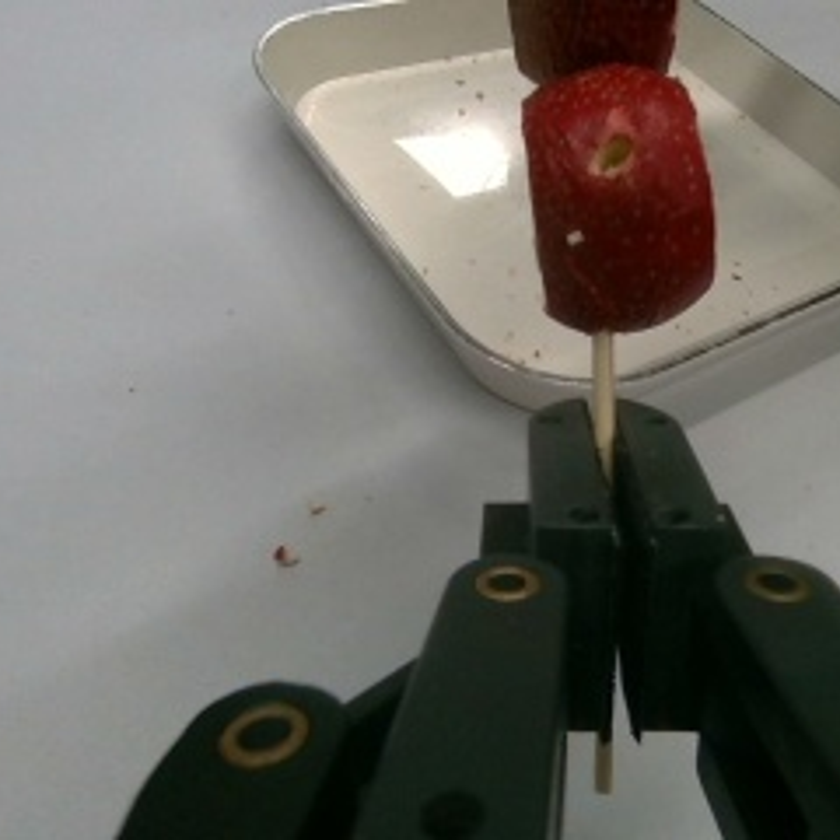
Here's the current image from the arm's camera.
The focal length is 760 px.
The span of the red cored fruit slice near (617, 169) along its longest direction is 0.029 meters.
Between the shallow square foil tray near (397, 85) and the red cored fruit slice near (617, 169), the distance is 0.168 meters.
In the depth comparison of the red cored fruit slice near (617, 169) and the shallow square foil tray, the closer one is the red cored fruit slice.
